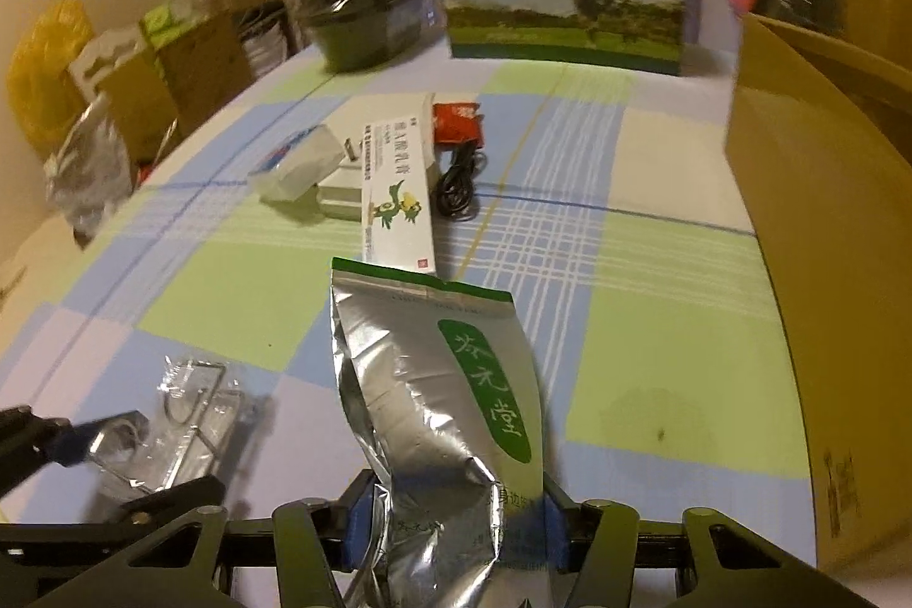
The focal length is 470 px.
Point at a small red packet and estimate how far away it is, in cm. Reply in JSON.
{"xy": [456, 122], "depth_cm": 34.6}
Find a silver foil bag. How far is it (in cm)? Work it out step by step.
Position in the image: (436, 374)
Endpoints: (356, 437), (541, 428)
Size in pixels = √((541 - 356)² + (437 - 428)²) = 185 px
Actual size ≈ 5.2 cm
Distance from the camera = focal length × actual size / size in pixels = 470 × 5.2 / 185 = 13.2 cm
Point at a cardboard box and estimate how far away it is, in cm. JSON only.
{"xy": [832, 216], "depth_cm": 15.2}
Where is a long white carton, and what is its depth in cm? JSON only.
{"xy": [393, 193], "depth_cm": 25.6}
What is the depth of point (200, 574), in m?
0.062
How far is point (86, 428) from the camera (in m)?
0.169
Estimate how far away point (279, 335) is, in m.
0.257
